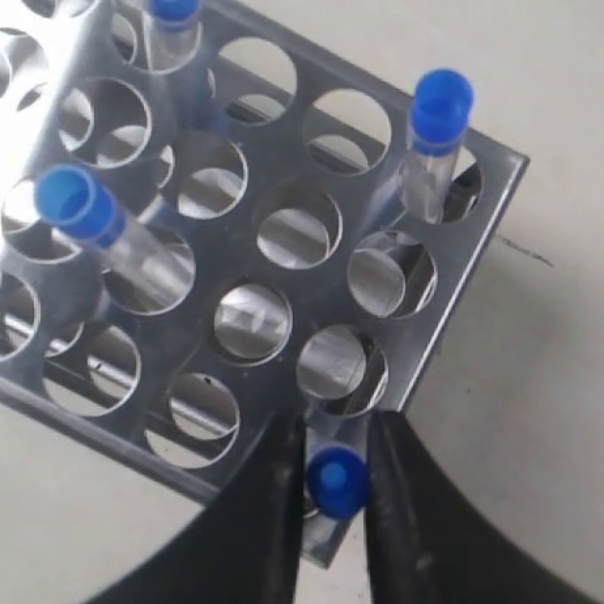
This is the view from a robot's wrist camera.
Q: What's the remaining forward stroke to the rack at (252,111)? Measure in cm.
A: 6.7 cm
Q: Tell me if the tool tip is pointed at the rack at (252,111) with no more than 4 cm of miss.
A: no
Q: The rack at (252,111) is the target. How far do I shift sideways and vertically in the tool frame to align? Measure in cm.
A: left by 2.1 cm and up by 5.6 cm
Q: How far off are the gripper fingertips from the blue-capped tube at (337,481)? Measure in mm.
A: 11 mm
